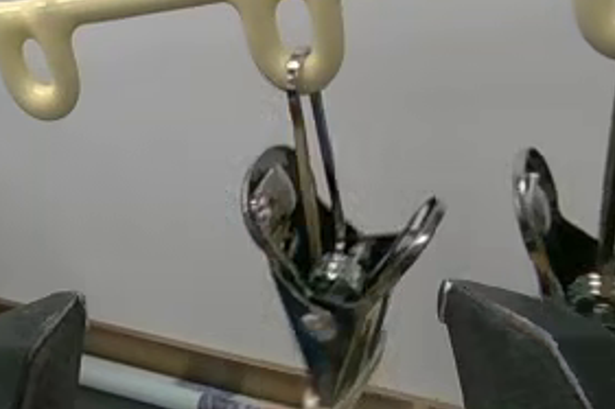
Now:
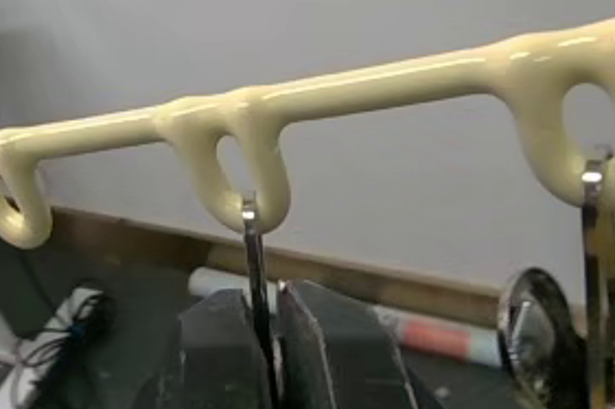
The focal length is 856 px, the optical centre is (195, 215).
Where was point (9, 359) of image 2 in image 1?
out of view
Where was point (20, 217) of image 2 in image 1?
moved
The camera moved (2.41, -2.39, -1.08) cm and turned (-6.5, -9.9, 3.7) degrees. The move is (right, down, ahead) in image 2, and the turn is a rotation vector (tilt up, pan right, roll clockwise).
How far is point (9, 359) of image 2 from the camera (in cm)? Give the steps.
In image 1: out of view, so can't triangulate
Estimated depth ≈ 130.3 cm
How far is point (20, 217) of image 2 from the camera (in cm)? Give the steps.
In image 1: it moved, so can't triangulate
Estimated depth ≈ 12.1 cm
